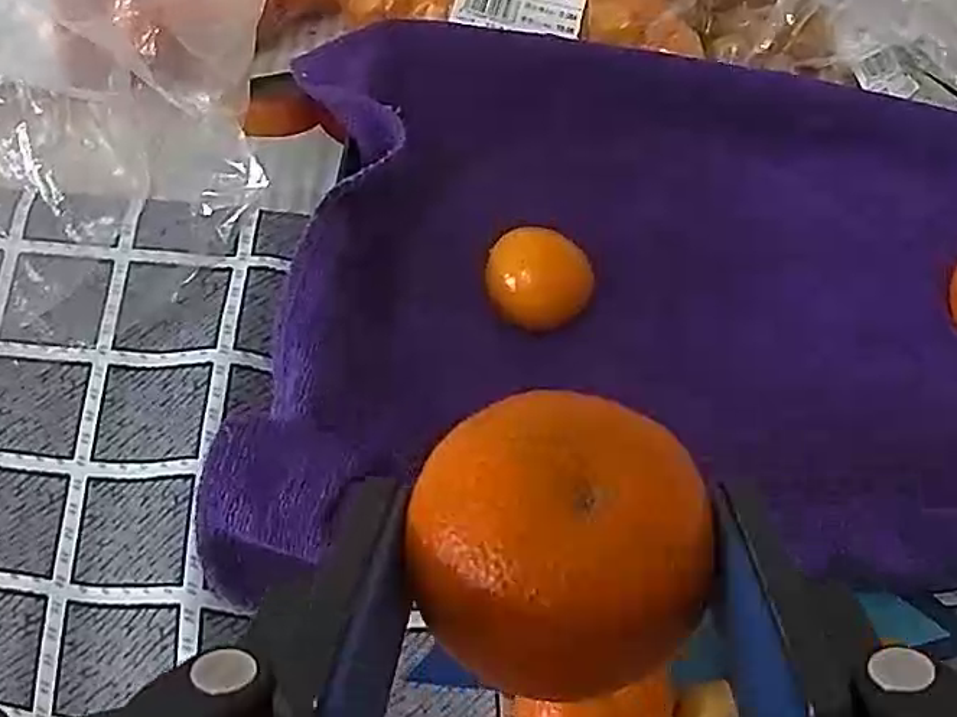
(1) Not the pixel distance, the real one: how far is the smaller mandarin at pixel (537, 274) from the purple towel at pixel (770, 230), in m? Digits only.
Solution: 0.116
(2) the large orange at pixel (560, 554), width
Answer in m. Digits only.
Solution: 0.038
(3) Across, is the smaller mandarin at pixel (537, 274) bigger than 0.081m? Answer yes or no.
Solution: no
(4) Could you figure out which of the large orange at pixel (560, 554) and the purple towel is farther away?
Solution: purple towel
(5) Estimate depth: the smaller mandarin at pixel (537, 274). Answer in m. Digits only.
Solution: 0.276
